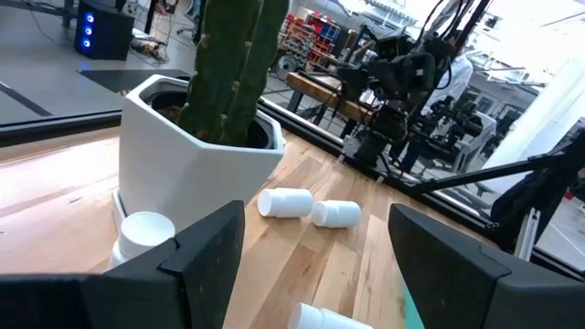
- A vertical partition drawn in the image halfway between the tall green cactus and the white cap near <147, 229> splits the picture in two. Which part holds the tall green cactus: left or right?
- Right.
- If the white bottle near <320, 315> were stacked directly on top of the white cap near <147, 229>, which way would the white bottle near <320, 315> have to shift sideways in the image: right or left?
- Left.
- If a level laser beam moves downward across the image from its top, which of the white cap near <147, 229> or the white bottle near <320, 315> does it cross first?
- The white cap.
